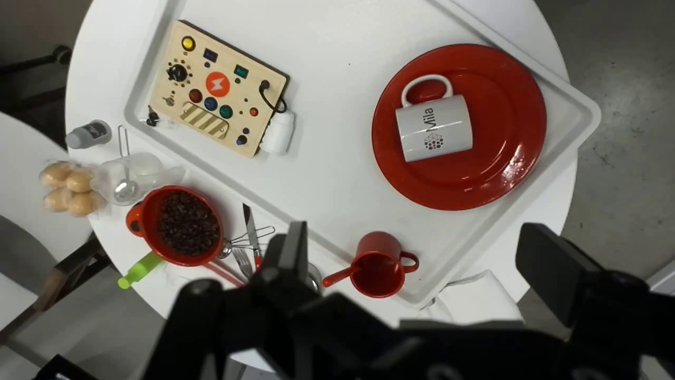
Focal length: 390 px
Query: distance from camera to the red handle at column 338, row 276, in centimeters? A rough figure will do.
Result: 60 cm.
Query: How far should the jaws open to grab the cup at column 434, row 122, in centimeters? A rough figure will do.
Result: 10 cm.
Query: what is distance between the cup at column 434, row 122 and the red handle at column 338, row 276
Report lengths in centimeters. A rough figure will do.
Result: 27 cm.
